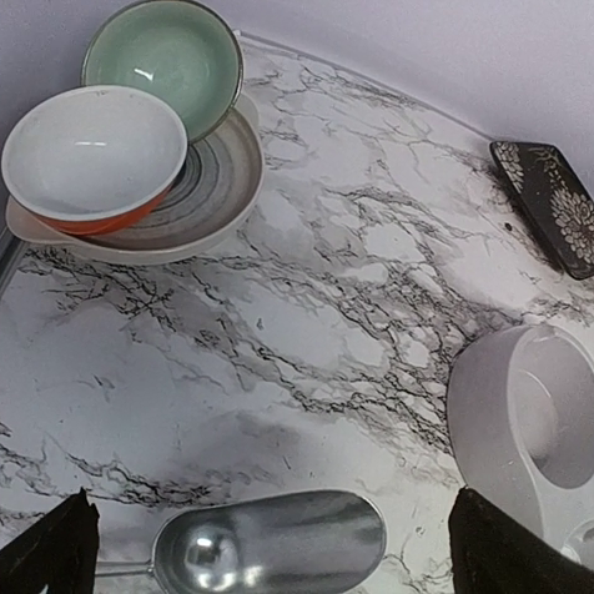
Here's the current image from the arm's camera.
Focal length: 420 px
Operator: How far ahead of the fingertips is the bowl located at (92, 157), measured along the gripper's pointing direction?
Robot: 21.2 cm
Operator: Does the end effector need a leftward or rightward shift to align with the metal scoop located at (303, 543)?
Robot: Right
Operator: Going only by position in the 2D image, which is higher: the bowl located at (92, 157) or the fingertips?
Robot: The bowl located at (92, 157)
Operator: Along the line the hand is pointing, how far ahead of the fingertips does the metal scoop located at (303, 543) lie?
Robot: 5.3 cm
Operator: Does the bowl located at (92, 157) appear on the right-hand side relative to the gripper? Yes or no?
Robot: No
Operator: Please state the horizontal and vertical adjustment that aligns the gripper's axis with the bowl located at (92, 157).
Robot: Left 12.1 cm, then up 6.9 cm
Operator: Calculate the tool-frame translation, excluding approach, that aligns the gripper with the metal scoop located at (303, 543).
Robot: Right 1.6 cm, then down 9.3 cm
